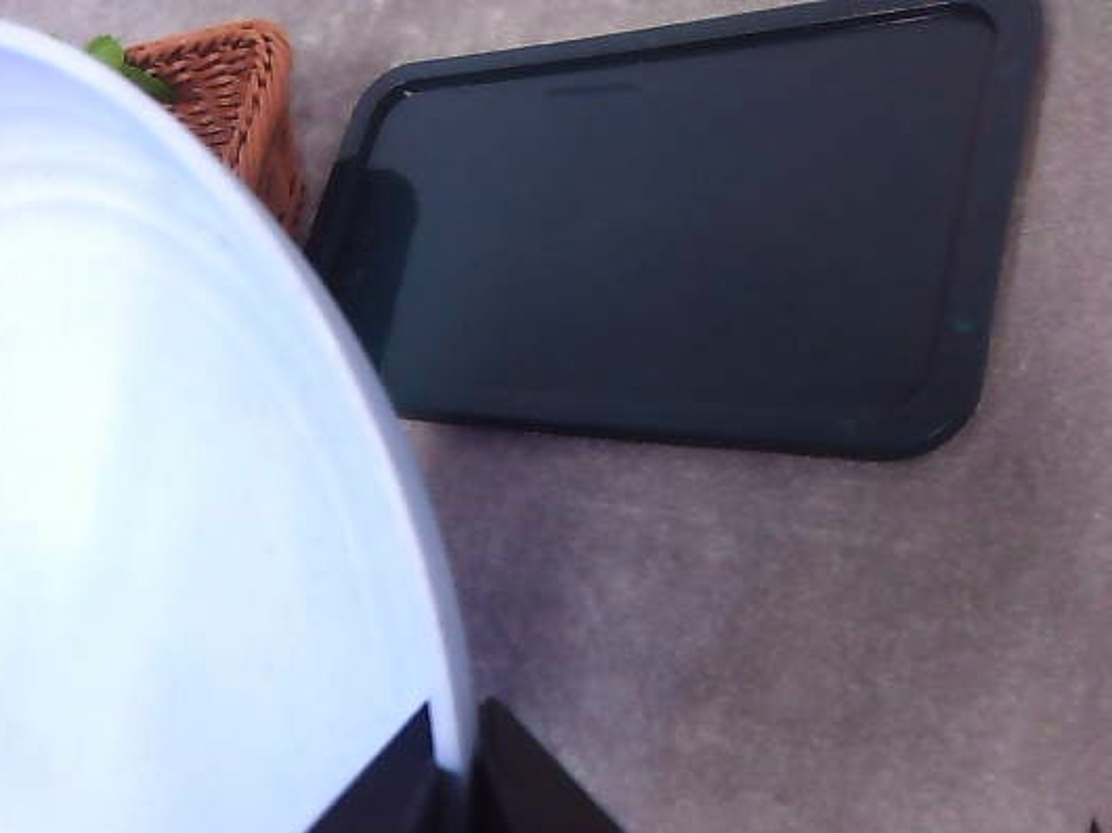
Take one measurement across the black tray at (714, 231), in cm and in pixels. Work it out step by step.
Physical size ≈ 26.2 cm
Edge pixels: (315, 228), (1006, 228)
Size in pixels = 1006 − 315 = 691 px
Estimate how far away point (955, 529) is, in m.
0.255
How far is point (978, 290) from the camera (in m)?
0.269
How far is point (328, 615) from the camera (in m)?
0.138
